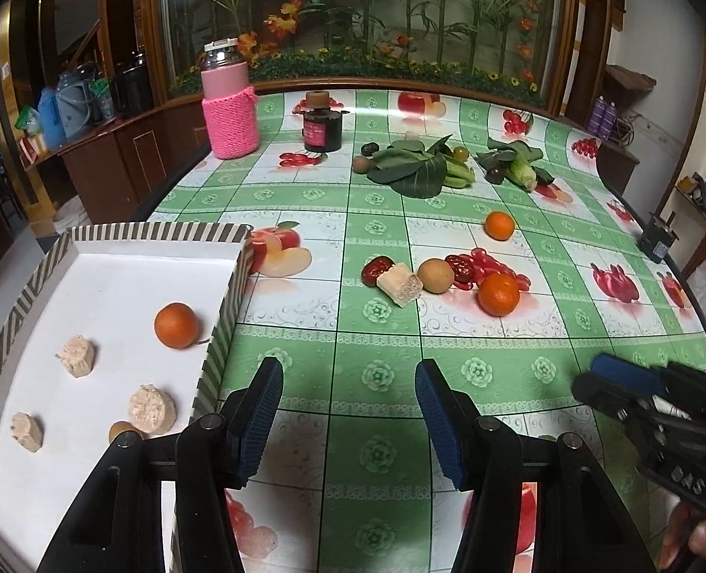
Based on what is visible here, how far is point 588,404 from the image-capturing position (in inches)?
4.62

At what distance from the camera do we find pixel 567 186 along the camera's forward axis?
409mm

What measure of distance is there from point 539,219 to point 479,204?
0.084 metres

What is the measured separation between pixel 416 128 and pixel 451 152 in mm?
164

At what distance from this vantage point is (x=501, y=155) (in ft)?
1.184

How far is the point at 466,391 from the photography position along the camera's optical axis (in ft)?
0.572

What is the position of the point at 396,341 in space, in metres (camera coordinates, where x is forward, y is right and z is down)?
(0.200, 0.030, 0.037)

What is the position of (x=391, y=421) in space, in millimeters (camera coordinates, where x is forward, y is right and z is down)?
(161, 23, 78)

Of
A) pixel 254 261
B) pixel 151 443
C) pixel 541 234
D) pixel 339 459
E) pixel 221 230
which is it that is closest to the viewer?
pixel 151 443

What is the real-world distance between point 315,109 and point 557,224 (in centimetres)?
36.7

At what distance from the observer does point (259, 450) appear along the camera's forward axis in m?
0.079

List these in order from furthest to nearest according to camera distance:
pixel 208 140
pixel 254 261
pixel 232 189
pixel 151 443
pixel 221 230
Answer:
pixel 208 140 → pixel 232 189 → pixel 254 261 → pixel 221 230 → pixel 151 443

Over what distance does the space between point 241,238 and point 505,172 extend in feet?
1.232

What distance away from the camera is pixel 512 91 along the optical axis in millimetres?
1004

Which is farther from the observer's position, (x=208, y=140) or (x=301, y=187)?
(x=208, y=140)

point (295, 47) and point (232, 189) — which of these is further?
point (295, 47)

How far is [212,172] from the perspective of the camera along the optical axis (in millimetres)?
368

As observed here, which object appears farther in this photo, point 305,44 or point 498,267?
point 305,44

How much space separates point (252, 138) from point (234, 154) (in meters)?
0.036

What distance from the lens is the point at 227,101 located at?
12.79 inches

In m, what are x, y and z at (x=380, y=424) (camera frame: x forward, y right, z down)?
(0.160, 0.016, 0.080)

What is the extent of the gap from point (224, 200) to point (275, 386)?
0.278m

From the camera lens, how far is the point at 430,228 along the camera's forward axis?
0.936 feet
